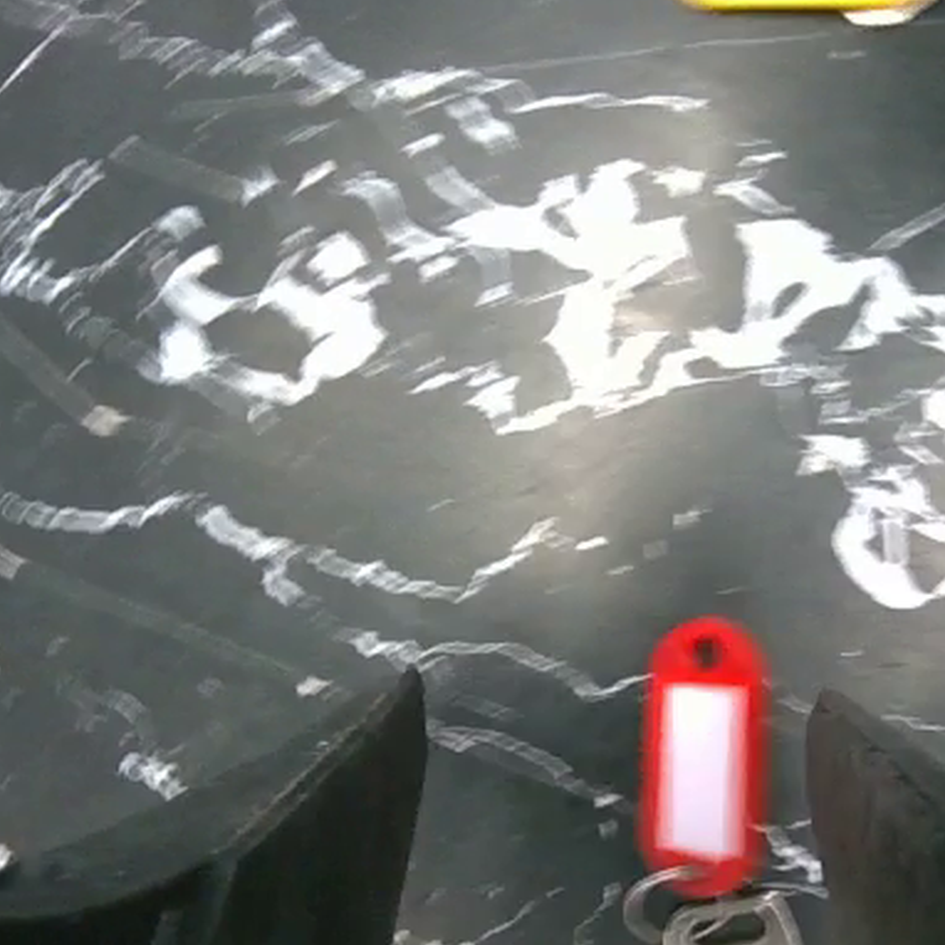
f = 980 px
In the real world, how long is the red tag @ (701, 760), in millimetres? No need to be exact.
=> 51 mm
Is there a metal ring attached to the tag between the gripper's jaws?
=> Yes, there is.
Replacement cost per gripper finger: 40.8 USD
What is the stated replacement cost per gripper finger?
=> 40.8 USD
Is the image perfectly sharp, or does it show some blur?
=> It shows some blur.
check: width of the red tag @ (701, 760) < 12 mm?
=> No
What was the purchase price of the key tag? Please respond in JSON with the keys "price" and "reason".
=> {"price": null, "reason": "The price cannot be determined from the photo."}
